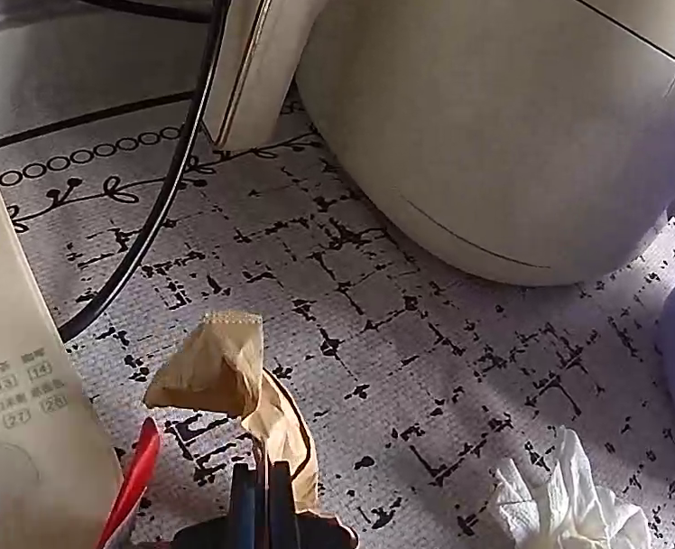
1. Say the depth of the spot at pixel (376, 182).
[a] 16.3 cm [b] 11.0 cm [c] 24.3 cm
c
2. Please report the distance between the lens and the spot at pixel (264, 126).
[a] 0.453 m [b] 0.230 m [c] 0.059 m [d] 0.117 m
b
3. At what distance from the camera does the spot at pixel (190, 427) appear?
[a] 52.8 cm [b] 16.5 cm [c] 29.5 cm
b
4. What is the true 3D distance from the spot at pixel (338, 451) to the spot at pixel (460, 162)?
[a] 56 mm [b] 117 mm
b
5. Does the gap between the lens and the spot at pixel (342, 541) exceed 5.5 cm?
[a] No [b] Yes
b
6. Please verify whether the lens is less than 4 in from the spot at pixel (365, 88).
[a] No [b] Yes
a
